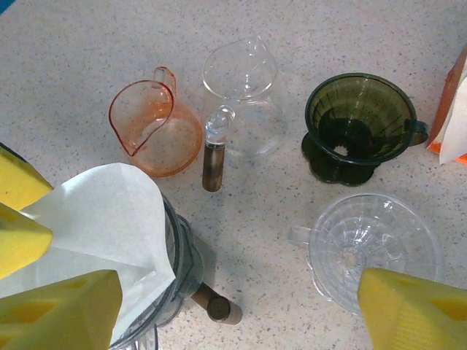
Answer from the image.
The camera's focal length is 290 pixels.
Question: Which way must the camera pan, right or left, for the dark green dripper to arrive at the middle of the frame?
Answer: Right.

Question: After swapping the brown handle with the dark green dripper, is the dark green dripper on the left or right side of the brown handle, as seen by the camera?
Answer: Left.

